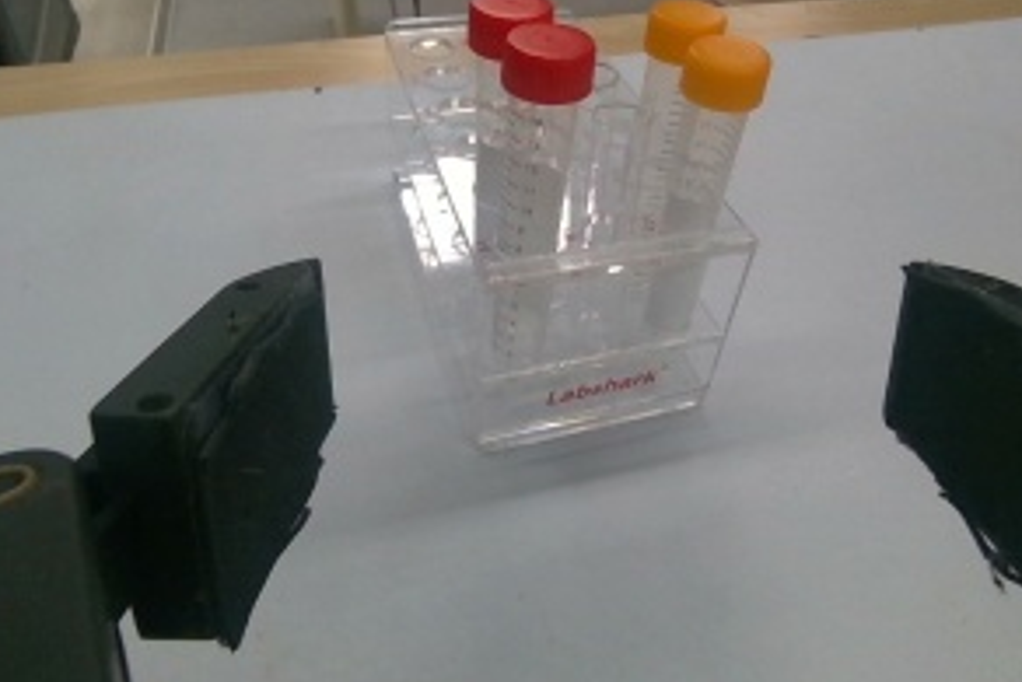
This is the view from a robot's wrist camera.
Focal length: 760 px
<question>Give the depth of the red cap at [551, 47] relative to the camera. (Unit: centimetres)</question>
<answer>Approximately 16.7 centimetres</answer>
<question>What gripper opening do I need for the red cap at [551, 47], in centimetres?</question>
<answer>Approximately 2.0 centimetres</answer>
